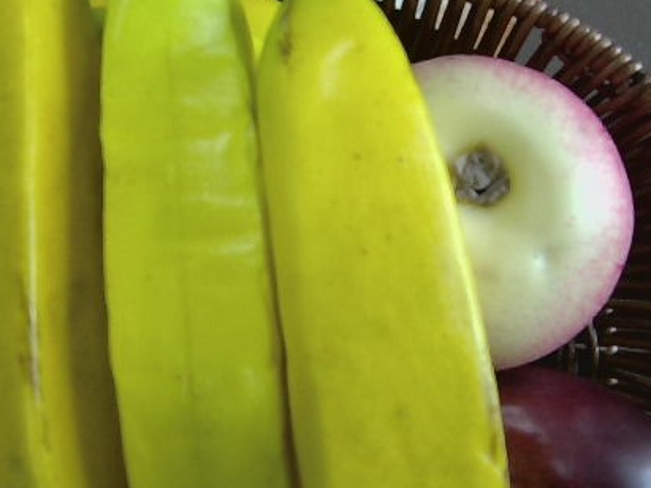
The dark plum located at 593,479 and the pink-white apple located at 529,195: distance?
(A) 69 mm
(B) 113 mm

A

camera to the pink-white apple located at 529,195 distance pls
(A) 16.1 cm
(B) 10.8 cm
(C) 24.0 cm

A

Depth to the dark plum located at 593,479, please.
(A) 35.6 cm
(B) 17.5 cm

B

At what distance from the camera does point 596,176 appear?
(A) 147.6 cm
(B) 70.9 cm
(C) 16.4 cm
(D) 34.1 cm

C

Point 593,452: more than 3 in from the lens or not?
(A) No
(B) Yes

B

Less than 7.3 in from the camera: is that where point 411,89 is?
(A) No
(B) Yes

B

